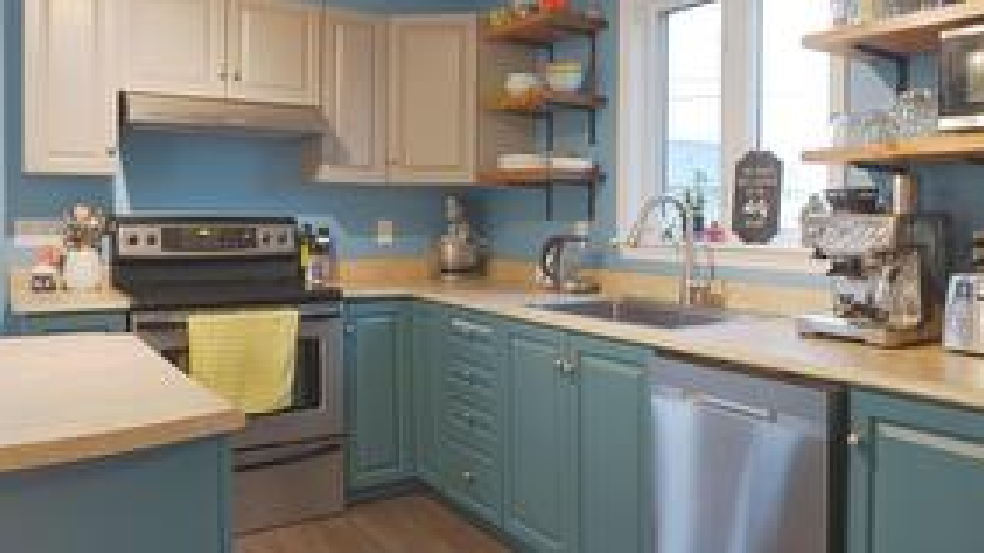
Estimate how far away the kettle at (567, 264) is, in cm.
374.0
